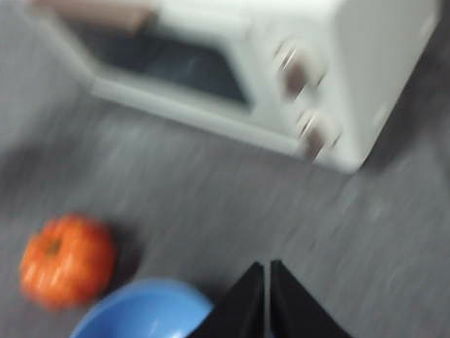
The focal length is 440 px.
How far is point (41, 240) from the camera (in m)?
0.405
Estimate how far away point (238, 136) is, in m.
0.480
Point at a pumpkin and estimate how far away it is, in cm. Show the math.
Location: (67, 261)
Endpoints: (26, 246), (113, 280)
Apparent size = sqrt((113 - 26)**2 + (280 - 246)**2) = 93 px
True size ~ 8.4 cm
Depth = focal length * true size / apparent size = 440 * 8.4 / 93 = 39.7 cm
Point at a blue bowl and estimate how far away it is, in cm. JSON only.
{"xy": [131, 335], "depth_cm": 36.9}
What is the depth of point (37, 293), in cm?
39.0
